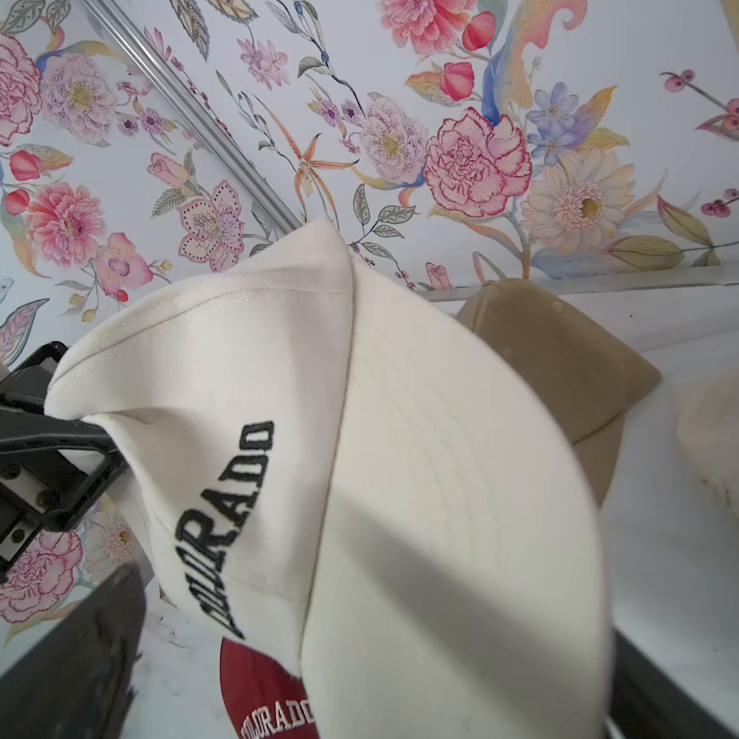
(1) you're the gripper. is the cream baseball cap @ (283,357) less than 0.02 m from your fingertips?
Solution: Nope.
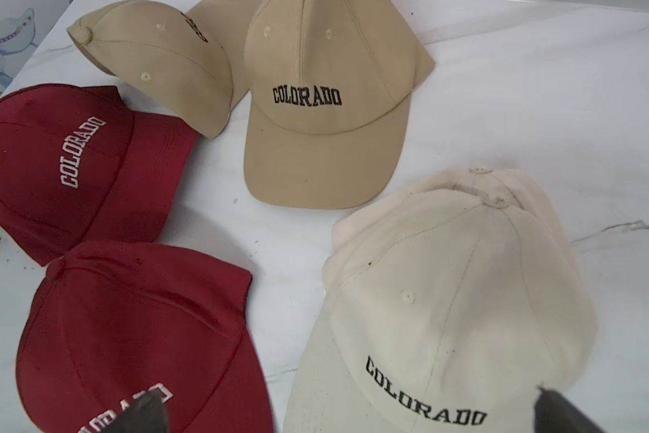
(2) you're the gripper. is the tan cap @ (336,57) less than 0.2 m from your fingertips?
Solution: Nope.
